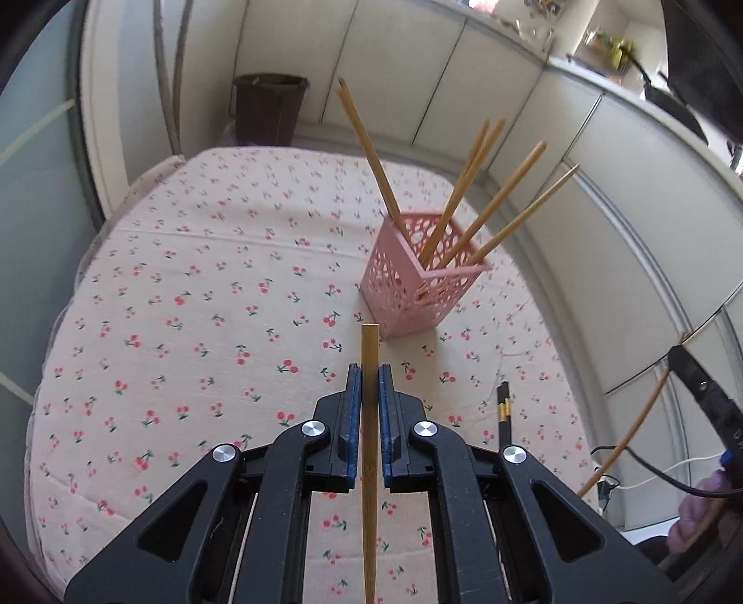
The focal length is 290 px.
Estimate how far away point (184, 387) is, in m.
0.188
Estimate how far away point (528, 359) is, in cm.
31.5
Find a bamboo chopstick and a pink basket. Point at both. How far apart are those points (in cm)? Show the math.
Bamboo chopstick: pixel (478, 256), depth ≈ 22.5 cm
Pink basket: pixel (408, 298), depth ≈ 22.3 cm
Gap across the image ≈ 7.0 cm
Depth gap = 22.5 - 22.3 = 0.2 cm
Straight-line distance = √(gap across the image² + depth gap²) = √(7.0² + 0.2²) = 7.0 cm
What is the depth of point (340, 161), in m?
0.445
